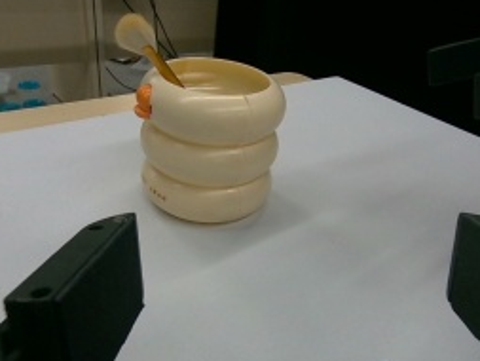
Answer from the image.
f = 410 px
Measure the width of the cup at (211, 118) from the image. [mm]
94

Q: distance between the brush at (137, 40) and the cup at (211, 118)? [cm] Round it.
7

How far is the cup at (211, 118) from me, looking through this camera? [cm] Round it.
25

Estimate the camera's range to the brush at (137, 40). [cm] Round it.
26

